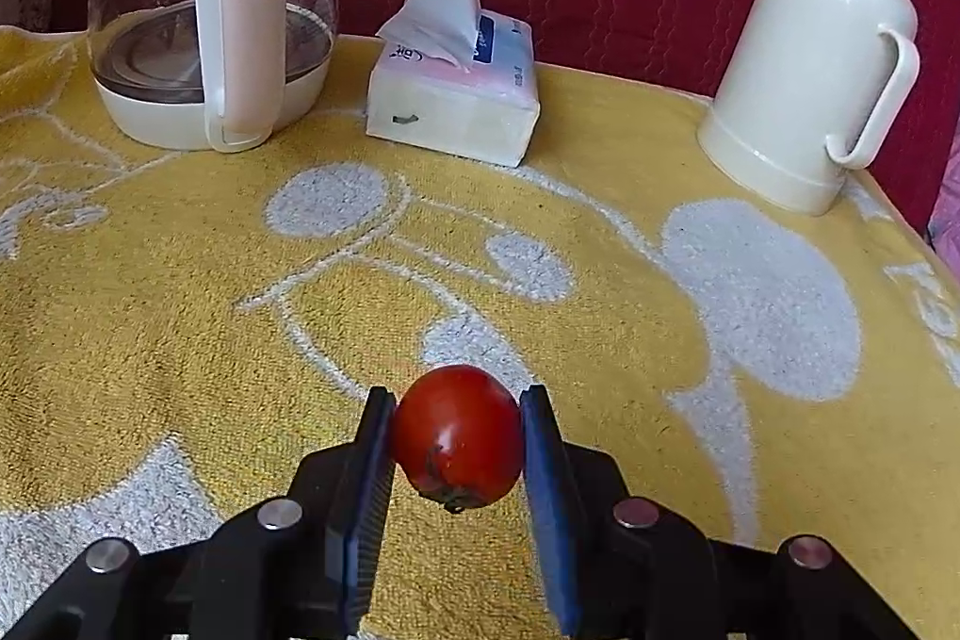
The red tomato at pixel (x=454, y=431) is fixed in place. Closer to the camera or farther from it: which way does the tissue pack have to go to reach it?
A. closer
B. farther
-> A. closer
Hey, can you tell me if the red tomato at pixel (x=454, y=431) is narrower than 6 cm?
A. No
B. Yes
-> B. Yes
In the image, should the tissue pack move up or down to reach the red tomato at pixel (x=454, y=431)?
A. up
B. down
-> B. down
